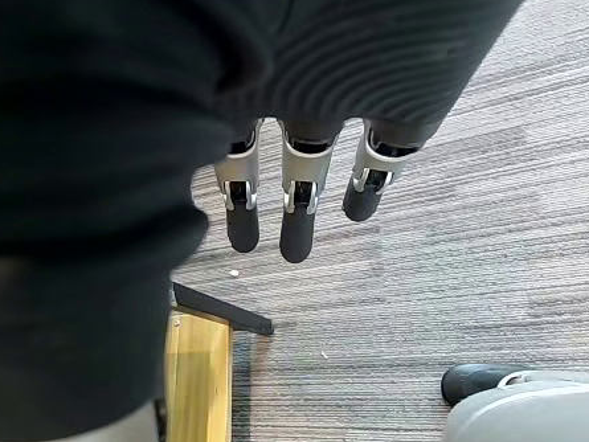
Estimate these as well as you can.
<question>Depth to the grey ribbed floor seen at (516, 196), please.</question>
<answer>56.5 cm or so.</answer>
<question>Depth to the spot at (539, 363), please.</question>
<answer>48.9 cm or so.</answer>
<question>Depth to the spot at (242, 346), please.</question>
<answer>63.4 cm or so.</answer>
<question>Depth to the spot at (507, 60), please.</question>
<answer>63.8 cm or so.</answer>
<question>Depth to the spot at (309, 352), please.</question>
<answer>59.1 cm or so.</answer>
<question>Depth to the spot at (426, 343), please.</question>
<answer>53.9 cm or so.</answer>
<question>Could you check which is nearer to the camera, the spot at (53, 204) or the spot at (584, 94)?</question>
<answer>The spot at (53, 204) is in front.</answer>
